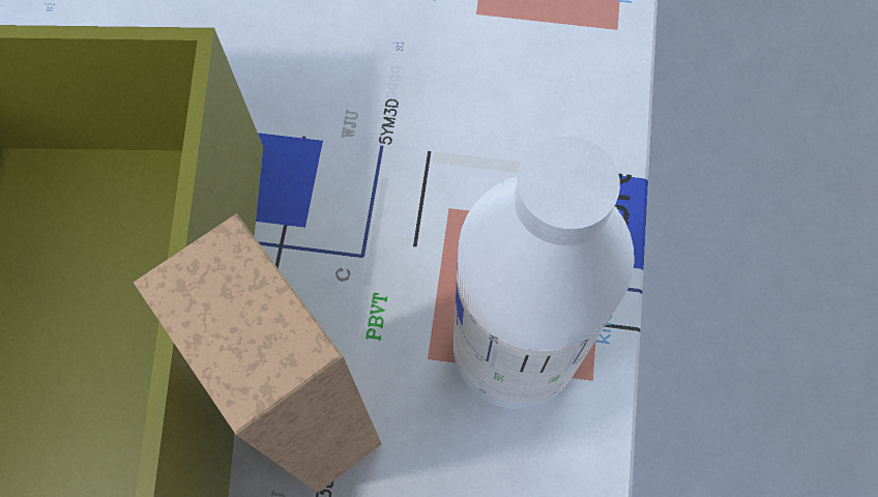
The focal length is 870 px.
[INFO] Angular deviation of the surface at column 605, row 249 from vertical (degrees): 26°
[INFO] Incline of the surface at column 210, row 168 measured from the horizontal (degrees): 90°
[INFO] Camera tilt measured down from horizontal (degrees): 69°
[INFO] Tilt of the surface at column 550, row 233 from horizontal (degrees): 90°
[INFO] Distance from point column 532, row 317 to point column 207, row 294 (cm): 10.6 centimeters
